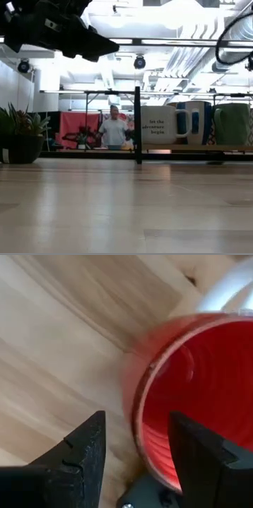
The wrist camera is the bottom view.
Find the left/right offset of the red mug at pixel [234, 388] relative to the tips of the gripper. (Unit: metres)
0.066 m right.
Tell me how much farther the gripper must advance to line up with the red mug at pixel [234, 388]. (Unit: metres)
0.043 m.
